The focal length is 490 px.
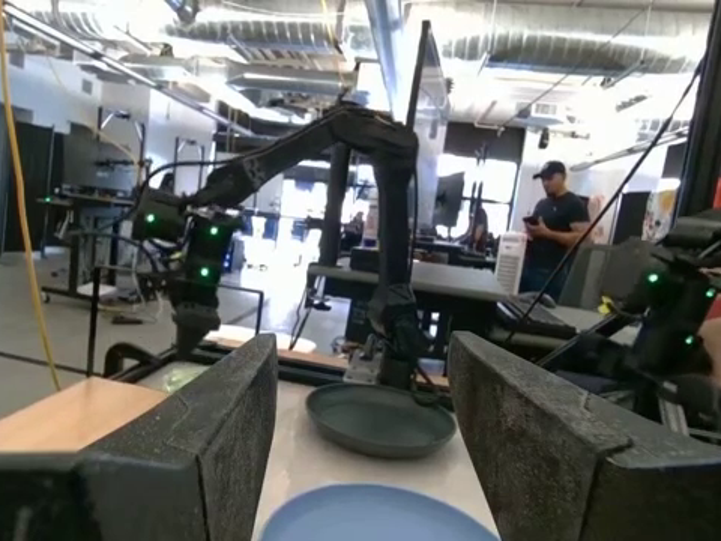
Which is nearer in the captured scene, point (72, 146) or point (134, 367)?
point (134, 367)

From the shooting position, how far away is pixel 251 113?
4953 millimetres

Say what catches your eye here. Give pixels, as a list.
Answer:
- person (555, 211)

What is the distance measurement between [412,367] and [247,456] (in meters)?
0.72

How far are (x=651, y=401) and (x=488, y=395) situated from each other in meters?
0.80

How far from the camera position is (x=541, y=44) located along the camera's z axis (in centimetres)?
350.8

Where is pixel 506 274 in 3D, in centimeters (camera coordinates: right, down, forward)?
(103.9, 2.8, 358.2)

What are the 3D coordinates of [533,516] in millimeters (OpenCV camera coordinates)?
(26, 37, 74)

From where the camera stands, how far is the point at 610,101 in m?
5.04

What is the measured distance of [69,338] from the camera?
307.9 cm

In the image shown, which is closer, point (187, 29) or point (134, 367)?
point (134, 367)

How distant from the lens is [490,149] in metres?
5.18

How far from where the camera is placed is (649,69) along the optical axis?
365.1cm

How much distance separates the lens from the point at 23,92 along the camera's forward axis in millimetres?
4684

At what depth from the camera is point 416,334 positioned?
769 millimetres

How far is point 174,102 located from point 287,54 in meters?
1.46

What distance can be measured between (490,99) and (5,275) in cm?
512.9
